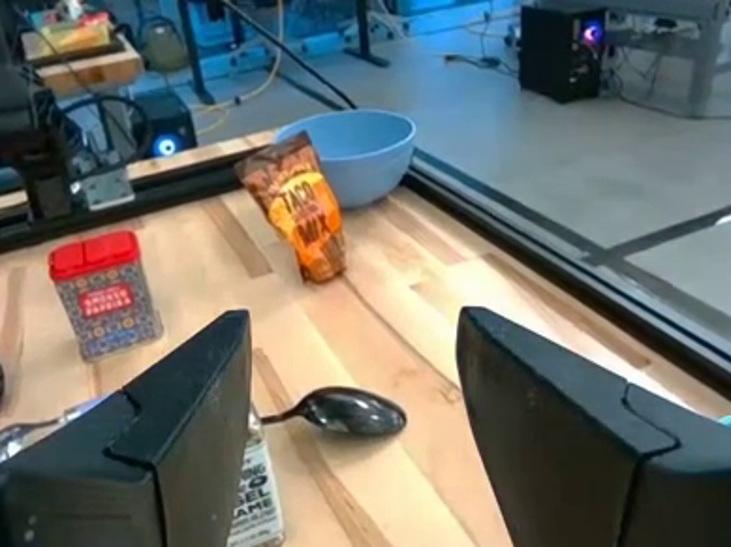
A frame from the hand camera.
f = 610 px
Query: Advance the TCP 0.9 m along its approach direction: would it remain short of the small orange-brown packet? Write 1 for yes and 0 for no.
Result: 0
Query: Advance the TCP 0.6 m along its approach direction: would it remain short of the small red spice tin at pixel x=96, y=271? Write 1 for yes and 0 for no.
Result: 0
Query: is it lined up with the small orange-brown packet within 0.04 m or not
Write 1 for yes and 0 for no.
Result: 0
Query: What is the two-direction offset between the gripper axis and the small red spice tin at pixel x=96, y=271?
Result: 0.166 m to the left and 0.124 m down
